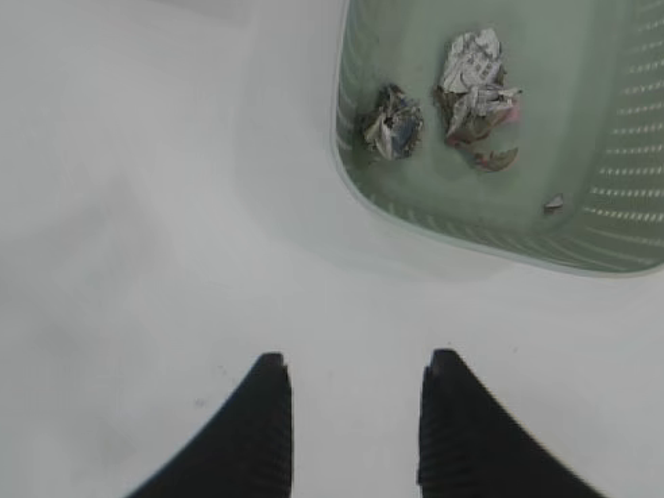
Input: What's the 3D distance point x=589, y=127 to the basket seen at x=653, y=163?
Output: 52 mm
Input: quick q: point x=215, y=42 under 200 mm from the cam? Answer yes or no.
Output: no
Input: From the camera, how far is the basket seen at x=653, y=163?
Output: 291 mm
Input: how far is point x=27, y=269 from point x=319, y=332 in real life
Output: 142 mm
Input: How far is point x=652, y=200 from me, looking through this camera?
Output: 281 mm
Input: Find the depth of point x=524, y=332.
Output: 337 mm
